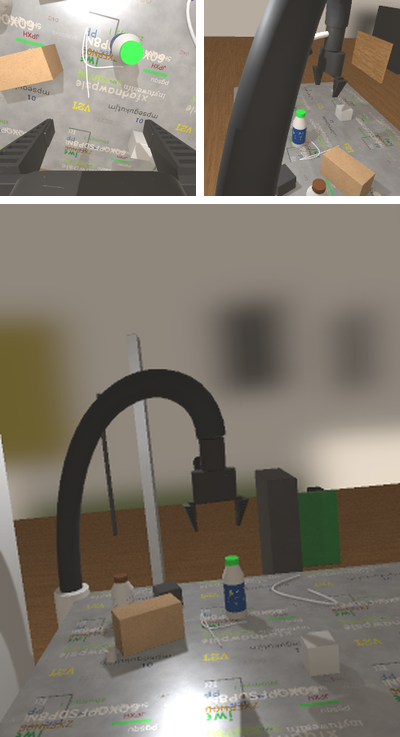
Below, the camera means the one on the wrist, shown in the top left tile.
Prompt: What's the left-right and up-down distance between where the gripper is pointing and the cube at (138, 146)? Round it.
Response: 0.10m to the right and 0.18m down should do it.

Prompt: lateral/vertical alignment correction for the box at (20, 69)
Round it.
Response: 0.14m to the left and 0.02m up, roughly.

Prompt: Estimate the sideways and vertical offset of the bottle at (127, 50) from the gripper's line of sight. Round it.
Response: Slide 0.04m to the right and 0.05m up.

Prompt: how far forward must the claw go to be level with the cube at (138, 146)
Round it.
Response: 0.16m more.

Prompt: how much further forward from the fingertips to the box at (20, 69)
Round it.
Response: The box at (20, 69): 0.14m.

